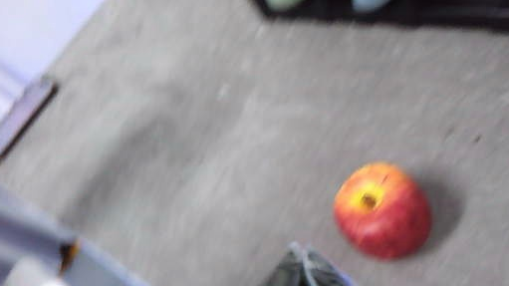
> Need to know: does aligning with the apple require a leftward move of the jaws?
nope
> How far is the apple from me, looking through this camera? Round it.
around 32 centimeters
